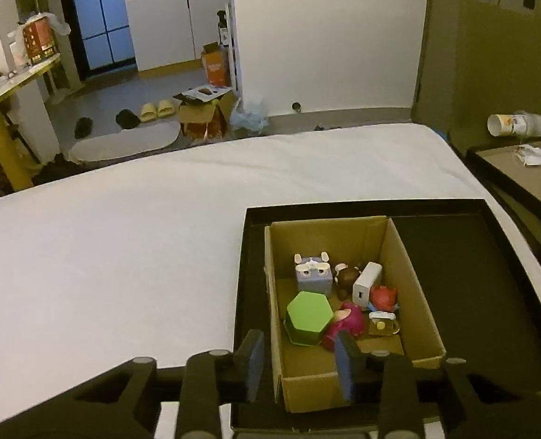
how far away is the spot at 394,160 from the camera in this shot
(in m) 0.66 m
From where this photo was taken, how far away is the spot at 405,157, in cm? 66 cm
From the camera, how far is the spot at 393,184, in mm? 606 mm
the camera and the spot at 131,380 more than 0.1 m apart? no
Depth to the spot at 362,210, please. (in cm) 54 cm
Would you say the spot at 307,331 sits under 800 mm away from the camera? yes
